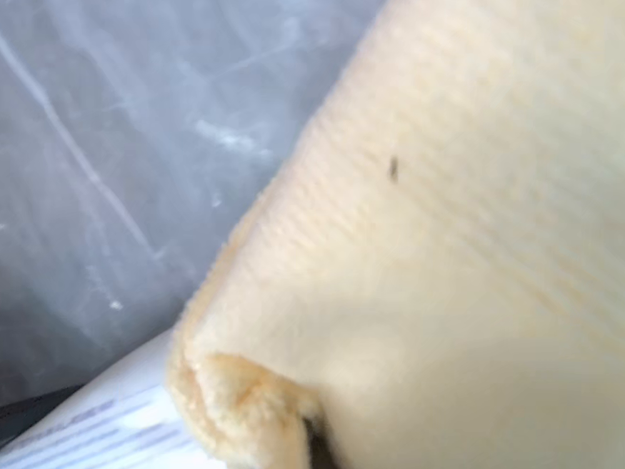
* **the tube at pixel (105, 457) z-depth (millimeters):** 111
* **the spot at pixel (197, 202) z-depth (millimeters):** 117
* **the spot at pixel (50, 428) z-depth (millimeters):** 121
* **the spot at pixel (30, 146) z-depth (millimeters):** 133
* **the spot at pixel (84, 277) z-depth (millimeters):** 139
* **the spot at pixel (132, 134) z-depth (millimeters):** 118
